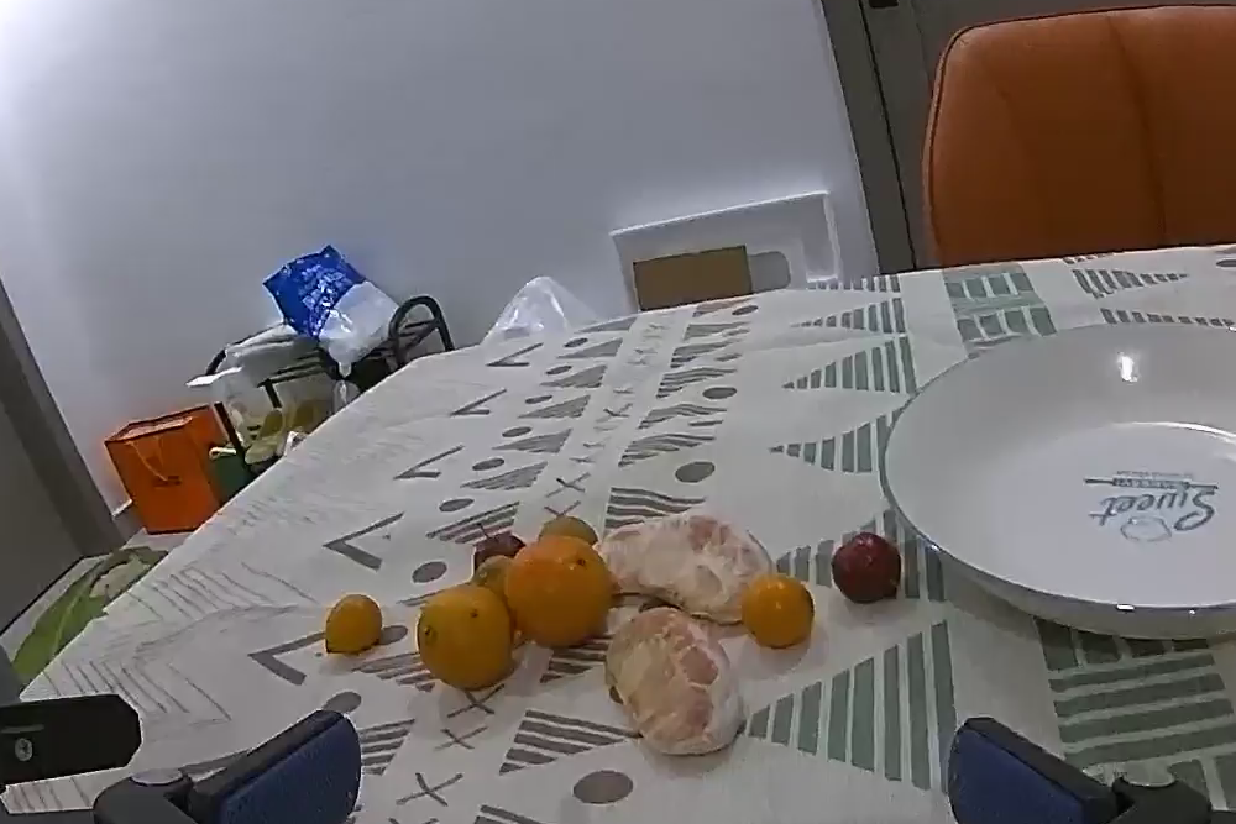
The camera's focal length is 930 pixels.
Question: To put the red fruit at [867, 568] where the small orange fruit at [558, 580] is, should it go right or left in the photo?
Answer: Left

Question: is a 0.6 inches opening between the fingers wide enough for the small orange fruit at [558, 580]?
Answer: No

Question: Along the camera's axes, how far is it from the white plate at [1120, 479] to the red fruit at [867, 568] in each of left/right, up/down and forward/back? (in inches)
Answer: Left 4.5 inches, down 1.3 inches and back 0.7 inches

